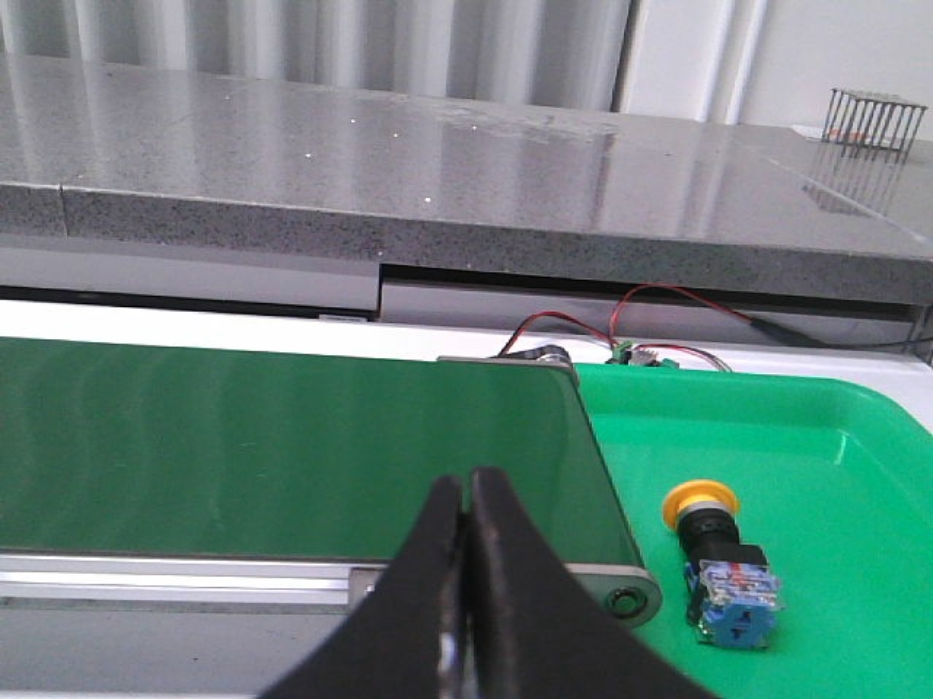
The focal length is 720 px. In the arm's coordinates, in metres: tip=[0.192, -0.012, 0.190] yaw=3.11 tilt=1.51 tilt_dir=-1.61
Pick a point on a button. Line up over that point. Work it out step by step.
Button: at (722, 565)
Spot straight below the gripper: below the image
Error right in the image ≈ 0.120 m
Error up in the image ≈ 0.162 m
Image right, in the arm's axes = (cos(yaw), sin(yaw)) = (cos(3.11), sin(3.11)) = (-1.000, 0.032)
Image up, in the arm's axes = (-sin(yaw), cos(yaw)) = (-0.032, -1.000)
Move = error right × image right + error up × image up = 0.120 × (-1.000, 0.032) + 0.162 × (-0.032, -1.000) = (-0.125, -0.158) m
New position = tip + move = (0.192, -0.012) + (-0.125, -0.158) = (0.067, -0.170) m
Distance to move = √((-0.125)² + (-0.158)²) = 0.201 m
Lined up before the move (within 0.02 m)? 0.201 ≥ 0.02, so no
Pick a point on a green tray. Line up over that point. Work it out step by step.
Green tray: at (833, 481)
Spot straight below the gripper: below the image
Error right in the image ≈ 0.228 m
Error up in the image ≈ 0.271 m
Image right, in the arm's axes = (cos(yaw), sin(yaw)) = (cos(3.11), sin(3.11)) = (-1.000, 0.032)
Image up, in the arm's axes = (-sin(yaw), cos(yaw)) = (-0.032, -1.000)
Move = error right × image right + error up × image up = 0.228 × (-1.000, 0.032) + 0.271 × (-0.032, -1.000) = (-0.237, -0.264) m
New position = tip + move = (0.192, -0.012) + (-0.237, -0.264) = (-0.045, -0.276) m
Distance to move = √((-0.237)² + (-0.264)²) = 0.355 m
Lined up before the move (within 0.02 m)? 0.355 ≥ 0.02, so no
